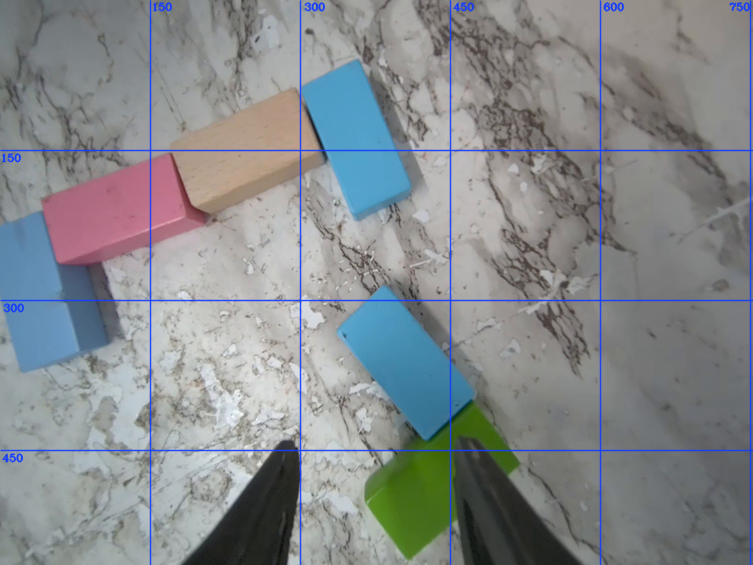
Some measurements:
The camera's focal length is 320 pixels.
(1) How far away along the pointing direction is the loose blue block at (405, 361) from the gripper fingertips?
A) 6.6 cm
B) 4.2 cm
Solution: B
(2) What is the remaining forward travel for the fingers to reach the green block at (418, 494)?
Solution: 1.8 cm
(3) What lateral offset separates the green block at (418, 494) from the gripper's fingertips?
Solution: 1.9 cm right
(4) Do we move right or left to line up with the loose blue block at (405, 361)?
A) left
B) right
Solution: B
